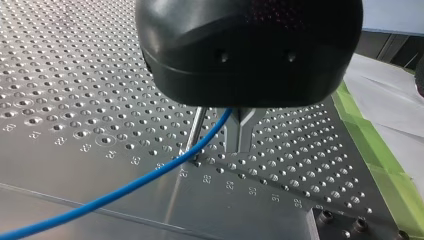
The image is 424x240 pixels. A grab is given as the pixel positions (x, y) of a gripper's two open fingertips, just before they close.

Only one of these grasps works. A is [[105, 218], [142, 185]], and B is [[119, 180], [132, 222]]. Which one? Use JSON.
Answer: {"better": "B", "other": "slips"}

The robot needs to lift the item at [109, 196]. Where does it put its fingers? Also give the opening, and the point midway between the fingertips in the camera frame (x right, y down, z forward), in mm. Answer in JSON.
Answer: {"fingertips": [[134, 175], [154, 224]], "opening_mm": 44, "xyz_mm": [-48, 46, 205]}

